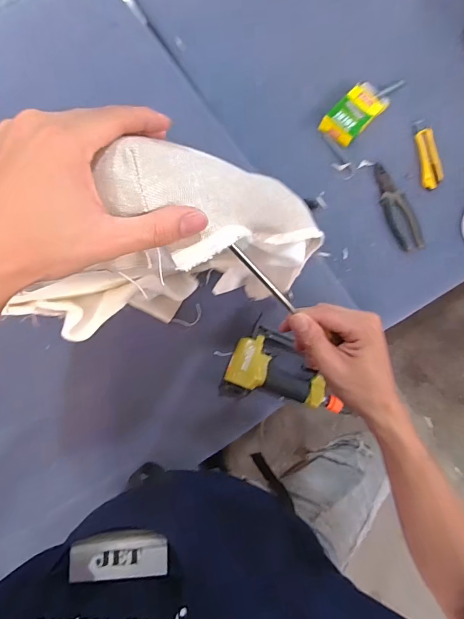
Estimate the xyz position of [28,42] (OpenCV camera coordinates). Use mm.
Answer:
(-450, -590, 866)

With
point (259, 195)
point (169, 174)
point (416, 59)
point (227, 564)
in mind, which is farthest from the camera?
point (416, 59)

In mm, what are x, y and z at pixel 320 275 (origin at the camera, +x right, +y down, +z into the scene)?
(175, -68, 770)

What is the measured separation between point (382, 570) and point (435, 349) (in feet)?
2.976

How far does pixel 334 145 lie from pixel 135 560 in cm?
83.9

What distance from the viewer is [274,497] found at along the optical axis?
0.576m

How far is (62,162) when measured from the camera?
0.670ft

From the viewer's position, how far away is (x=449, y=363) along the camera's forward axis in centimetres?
153.2

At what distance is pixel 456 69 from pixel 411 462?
0.939m

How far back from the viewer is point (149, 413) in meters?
0.678

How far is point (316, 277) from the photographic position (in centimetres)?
77.4

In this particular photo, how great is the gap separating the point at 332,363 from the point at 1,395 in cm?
57.9

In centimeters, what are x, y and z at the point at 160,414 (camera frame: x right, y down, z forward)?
(-12.1, 17.9, 66.6)

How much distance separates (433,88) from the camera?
89.5 cm

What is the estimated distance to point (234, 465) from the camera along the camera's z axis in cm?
139.4

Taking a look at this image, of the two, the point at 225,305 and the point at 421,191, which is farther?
the point at 421,191

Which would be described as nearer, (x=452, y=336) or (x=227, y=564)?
(x=227, y=564)

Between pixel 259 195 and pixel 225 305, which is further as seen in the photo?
pixel 225 305

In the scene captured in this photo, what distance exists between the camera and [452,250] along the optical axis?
79.0 centimetres

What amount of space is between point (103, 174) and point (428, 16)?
1.118 m

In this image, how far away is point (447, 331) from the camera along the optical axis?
5.059 feet

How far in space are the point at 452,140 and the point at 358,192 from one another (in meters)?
0.272

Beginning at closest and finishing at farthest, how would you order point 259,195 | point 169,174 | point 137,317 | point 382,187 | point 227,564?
point 169,174 < point 227,564 < point 259,195 < point 137,317 < point 382,187
